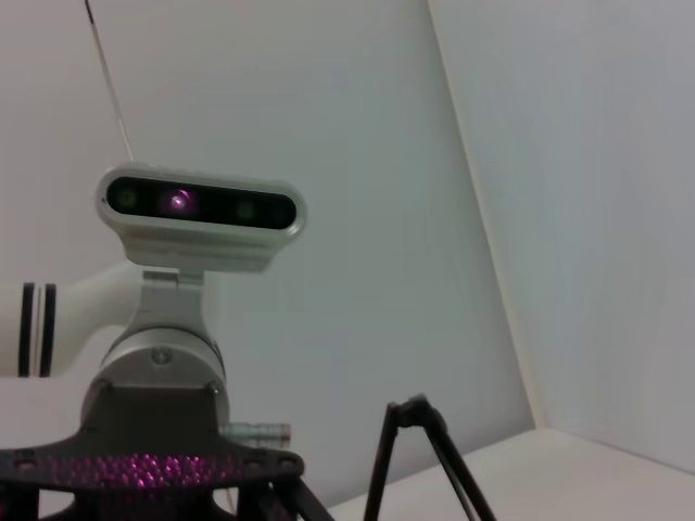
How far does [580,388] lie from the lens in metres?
0.692

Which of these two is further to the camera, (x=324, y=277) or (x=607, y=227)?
(x=324, y=277)

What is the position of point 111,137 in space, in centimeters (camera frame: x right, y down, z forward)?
(-25.2, -13.0, 68.6)

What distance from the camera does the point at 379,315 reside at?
0.774 meters

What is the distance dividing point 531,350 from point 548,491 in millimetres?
181

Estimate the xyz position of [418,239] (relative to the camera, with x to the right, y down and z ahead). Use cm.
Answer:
(7.6, -2.8, 78.3)

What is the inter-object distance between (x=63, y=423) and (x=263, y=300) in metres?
0.240

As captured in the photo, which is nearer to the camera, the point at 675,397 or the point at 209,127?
the point at 675,397

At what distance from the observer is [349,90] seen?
755 millimetres

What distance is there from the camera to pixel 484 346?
31.75 inches

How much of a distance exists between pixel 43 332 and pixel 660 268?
464 millimetres

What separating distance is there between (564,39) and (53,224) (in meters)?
0.525

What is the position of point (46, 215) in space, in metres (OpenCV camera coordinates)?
(-0.313, -0.048, 0.673)

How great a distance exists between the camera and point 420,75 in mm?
777

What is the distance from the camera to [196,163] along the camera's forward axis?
2.332 feet

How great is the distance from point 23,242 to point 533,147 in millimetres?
524

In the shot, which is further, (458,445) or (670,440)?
(458,445)

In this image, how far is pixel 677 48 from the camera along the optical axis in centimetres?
48.8

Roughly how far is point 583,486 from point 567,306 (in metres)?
0.175

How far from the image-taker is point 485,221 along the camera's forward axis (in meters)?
0.785

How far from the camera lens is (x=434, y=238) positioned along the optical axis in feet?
2.586
